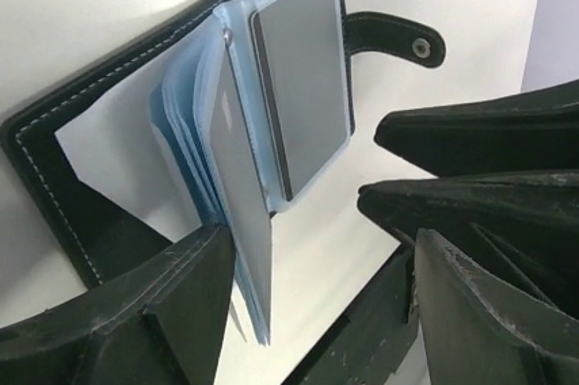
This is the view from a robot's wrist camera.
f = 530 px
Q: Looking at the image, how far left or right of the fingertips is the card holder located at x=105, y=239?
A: left: 65 millimetres
